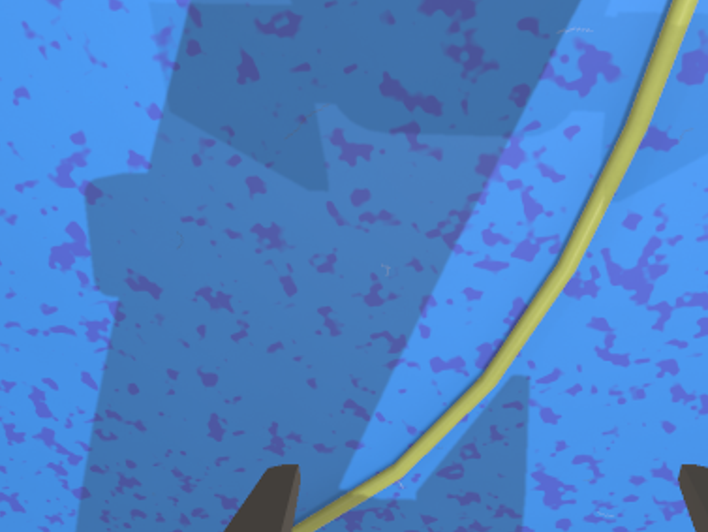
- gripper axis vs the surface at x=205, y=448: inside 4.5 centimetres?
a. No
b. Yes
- a. No
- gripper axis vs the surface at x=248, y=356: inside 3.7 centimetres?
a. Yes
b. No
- b. No
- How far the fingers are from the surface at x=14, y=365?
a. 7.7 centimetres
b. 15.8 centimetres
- b. 15.8 centimetres
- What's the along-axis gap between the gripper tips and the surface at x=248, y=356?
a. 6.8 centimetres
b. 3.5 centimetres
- a. 6.8 centimetres
